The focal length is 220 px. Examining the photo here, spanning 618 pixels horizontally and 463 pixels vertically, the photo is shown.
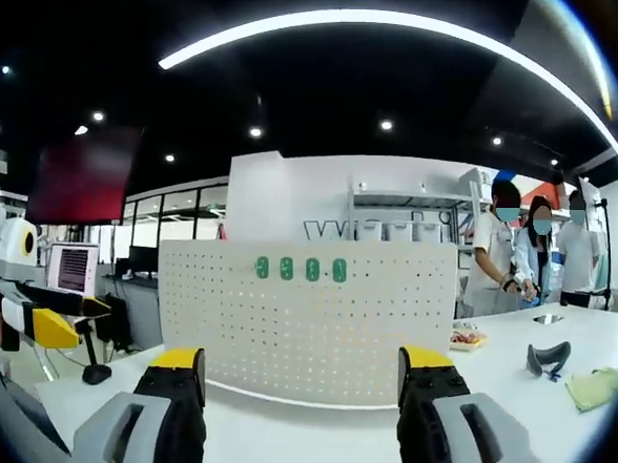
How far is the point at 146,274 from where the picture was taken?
7.424 ft

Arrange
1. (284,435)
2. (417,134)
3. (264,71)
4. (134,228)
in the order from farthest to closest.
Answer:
(134,228)
(417,134)
(264,71)
(284,435)

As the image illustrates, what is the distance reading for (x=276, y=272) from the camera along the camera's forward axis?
43.7 centimetres

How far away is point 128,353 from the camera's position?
151.9 centimetres

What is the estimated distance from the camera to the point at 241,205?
2925mm

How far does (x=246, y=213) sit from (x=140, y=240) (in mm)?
3324

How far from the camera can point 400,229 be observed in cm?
216.8

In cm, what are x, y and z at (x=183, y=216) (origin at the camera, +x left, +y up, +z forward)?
(247.4, 32.8, 390.3)

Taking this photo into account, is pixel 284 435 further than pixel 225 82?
No

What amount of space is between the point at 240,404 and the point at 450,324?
48.6 centimetres

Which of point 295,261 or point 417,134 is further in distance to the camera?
point 417,134

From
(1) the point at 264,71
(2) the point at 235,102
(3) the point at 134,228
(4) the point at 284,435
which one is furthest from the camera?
(3) the point at 134,228

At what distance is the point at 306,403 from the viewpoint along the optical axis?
387 millimetres

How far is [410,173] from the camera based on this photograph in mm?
2806

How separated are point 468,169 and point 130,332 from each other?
502.0cm

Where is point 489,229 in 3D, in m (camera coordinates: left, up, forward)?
(-1.288, 0.043, 1.205)

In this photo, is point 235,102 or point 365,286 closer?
point 365,286

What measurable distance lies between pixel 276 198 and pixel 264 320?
8.498ft

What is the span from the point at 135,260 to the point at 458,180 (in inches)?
174.85

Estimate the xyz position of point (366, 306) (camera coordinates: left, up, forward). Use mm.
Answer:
(-110, -141, 398)

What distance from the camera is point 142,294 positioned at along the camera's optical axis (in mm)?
1754

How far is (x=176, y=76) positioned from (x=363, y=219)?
2.901 m

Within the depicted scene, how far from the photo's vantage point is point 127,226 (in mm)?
4253
